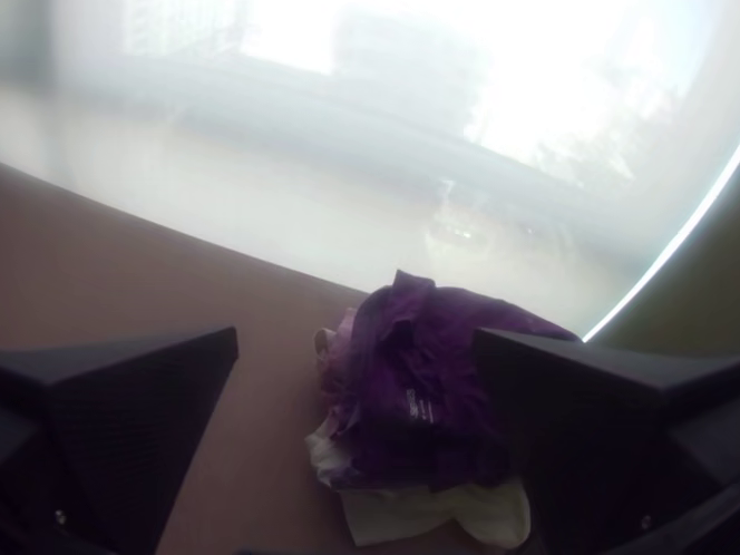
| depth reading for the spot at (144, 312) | 49 cm. |
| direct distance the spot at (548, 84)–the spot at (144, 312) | 67 cm. |
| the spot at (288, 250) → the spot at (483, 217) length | 38 cm. |
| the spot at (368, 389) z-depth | 36 cm. |
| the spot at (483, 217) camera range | 64 cm. |
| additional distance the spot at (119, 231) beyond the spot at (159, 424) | 49 cm. |
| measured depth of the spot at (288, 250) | 76 cm. |
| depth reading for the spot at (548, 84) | 45 cm. |
